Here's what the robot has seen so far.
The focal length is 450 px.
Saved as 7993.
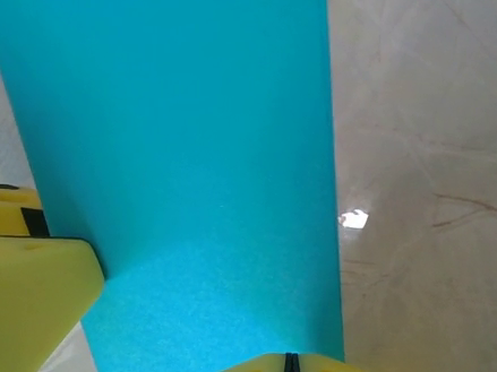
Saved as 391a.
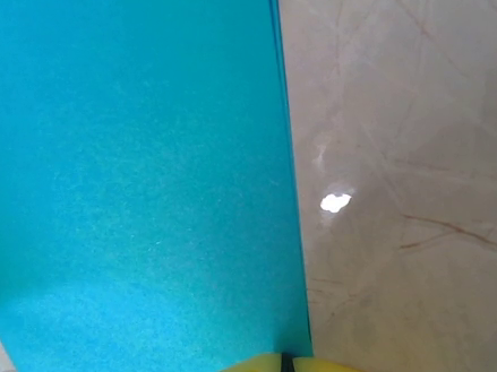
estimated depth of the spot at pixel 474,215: 0.052 metres.
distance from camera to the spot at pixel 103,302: 0.108 metres.
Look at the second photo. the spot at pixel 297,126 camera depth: 0.064 metres.
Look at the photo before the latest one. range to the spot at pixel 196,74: 0.083 metres.
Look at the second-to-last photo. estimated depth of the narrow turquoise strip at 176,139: 0.092 metres.
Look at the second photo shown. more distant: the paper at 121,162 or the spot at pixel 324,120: The paper at 121,162.
